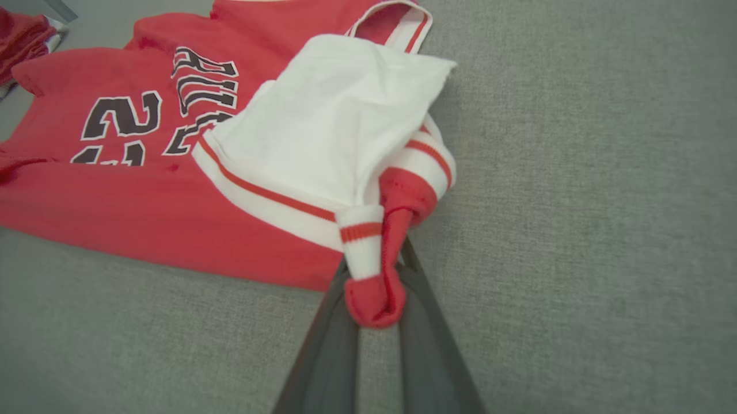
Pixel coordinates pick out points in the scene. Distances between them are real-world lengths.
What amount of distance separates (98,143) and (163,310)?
0.497 feet

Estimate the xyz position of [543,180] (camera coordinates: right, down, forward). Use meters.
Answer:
(0.081, -0.012, 0.129)

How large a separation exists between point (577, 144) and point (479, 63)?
7.2 cm

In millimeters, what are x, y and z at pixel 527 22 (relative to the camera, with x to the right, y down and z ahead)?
(99, -114, 171)

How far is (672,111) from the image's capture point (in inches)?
5.09

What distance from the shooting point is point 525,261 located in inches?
4.67

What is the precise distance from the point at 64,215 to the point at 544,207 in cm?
28.7

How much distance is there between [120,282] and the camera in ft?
0.548

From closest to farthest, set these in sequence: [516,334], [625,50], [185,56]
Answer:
[516,334]
[625,50]
[185,56]

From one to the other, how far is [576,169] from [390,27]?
13.8 centimetres

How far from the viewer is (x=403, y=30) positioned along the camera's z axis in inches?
7.06

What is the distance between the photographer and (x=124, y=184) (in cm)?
17.8

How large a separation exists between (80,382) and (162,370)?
0.190 feet

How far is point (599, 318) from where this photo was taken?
0.348 feet

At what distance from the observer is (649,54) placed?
145 mm

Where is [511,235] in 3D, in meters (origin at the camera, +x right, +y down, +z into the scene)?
(0.063, 0.013, 0.124)

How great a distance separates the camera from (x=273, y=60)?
198mm

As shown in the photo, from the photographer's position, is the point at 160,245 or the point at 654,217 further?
the point at 160,245

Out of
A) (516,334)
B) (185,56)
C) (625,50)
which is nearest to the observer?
(516,334)

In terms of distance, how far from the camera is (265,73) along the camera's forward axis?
0.641ft

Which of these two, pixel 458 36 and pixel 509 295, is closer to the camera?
pixel 509 295

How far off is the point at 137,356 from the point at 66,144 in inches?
7.28

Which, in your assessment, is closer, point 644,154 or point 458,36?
point 644,154
